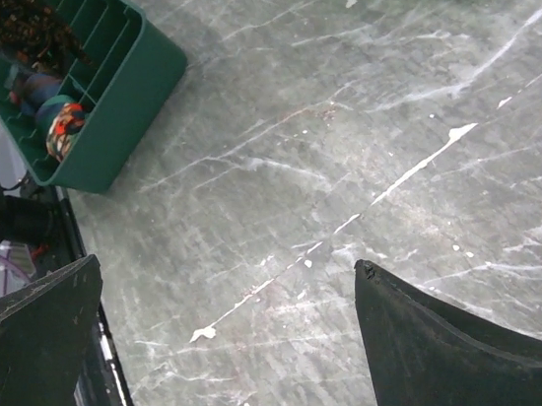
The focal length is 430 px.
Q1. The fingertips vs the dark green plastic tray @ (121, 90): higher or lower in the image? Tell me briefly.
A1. The fingertips are lower in the image.

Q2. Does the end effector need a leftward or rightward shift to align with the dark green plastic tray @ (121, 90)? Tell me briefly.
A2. Looks like left.

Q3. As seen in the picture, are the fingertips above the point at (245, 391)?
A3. Yes.

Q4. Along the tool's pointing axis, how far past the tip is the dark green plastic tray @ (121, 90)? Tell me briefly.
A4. 33.7 centimetres along the approach axis.

